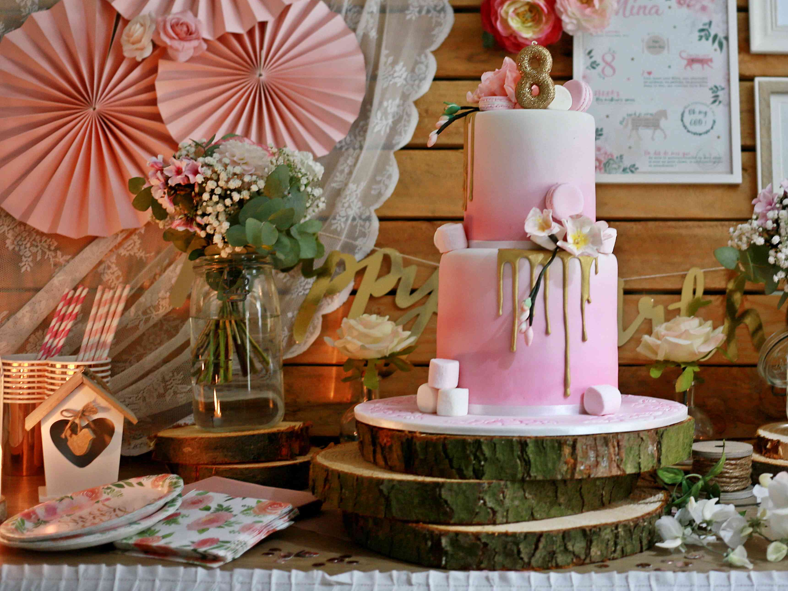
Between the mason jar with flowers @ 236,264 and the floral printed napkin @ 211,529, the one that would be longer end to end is the mason jar with flowers.
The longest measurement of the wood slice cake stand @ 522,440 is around 26.1 centimeters.
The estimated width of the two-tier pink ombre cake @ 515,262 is 14.8 centimeters.
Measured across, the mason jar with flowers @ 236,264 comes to 15.4 centimeters.
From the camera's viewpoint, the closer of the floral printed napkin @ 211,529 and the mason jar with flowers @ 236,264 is the floral printed napkin.
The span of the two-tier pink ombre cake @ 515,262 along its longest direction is 25.4 centimeters.
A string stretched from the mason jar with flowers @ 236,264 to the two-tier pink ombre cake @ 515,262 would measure 35.4 centimeters.
